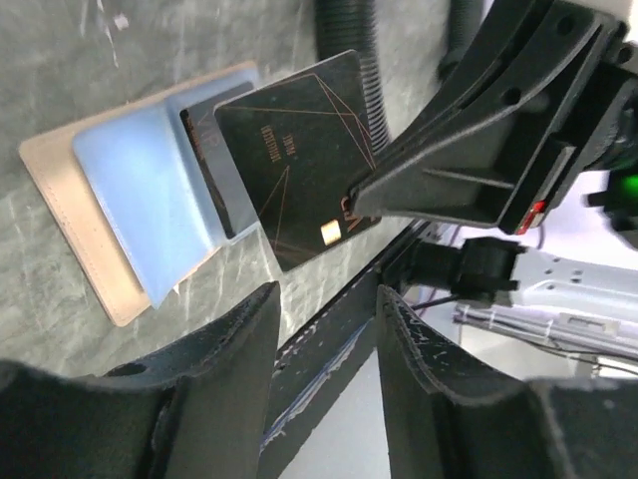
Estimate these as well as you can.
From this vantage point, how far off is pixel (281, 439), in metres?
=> 0.390 m
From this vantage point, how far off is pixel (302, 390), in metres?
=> 0.419 m
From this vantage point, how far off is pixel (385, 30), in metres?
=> 0.449 m
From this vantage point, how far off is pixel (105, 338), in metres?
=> 0.238 m
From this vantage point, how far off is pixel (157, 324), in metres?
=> 0.265 m
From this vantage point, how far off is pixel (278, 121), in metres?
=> 0.160 m
